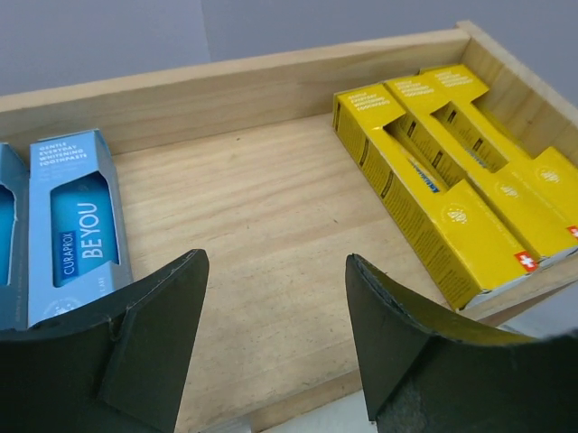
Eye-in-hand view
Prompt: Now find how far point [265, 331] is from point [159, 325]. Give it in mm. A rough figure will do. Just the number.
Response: 98

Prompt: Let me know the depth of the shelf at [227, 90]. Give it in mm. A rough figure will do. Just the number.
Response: 236

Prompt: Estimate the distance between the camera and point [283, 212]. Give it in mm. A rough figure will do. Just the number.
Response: 231

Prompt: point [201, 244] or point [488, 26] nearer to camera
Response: point [201, 244]

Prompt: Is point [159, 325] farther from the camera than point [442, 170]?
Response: no

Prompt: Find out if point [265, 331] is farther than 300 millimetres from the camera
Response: no

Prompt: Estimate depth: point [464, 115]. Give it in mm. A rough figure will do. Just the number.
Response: 243

